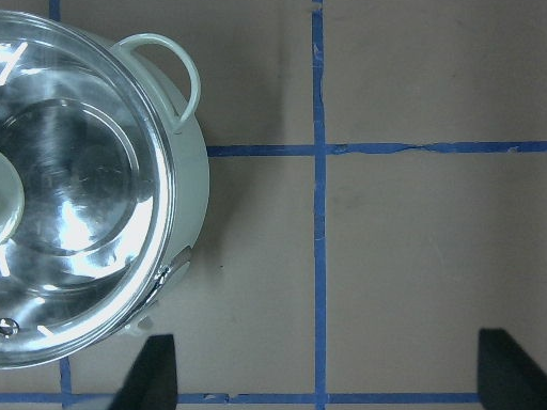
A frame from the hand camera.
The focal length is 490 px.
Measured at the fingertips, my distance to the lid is 33.2 centimetres.
